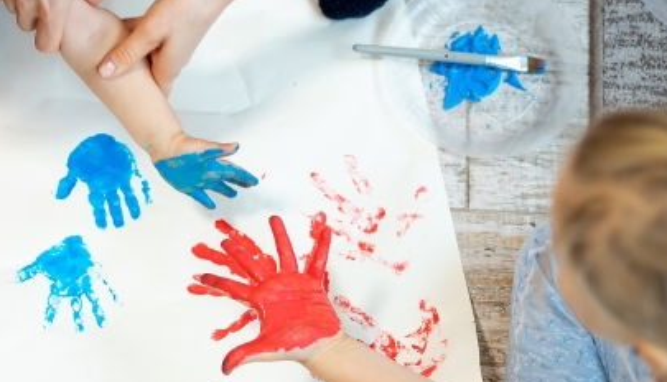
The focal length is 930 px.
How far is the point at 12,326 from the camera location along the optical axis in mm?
1005

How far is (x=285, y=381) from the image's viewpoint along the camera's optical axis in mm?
1020

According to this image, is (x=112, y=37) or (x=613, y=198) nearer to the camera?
(x=613, y=198)

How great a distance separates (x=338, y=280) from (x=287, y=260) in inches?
2.8

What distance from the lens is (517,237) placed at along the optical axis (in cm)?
112

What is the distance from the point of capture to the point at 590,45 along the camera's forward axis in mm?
1183

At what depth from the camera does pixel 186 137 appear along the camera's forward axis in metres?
0.98

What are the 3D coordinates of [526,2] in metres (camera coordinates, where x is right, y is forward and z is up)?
(0.24, 1.16, 0.23)

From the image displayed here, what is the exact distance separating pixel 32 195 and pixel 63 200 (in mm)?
36

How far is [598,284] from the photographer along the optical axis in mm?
646

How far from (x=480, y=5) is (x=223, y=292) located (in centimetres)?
48

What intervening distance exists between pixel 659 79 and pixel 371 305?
46 cm

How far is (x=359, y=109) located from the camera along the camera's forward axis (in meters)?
1.09

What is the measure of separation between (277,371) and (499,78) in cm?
44

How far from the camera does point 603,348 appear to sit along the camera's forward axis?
0.96 metres

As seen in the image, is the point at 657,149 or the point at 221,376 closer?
the point at 657,149

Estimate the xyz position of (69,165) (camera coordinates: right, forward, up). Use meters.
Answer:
(-0.30, 1.04, 0.03)

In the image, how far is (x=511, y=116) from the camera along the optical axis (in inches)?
44.8

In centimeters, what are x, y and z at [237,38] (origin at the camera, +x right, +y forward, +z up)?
(-11, 110, 18)

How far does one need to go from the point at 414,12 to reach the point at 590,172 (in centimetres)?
54
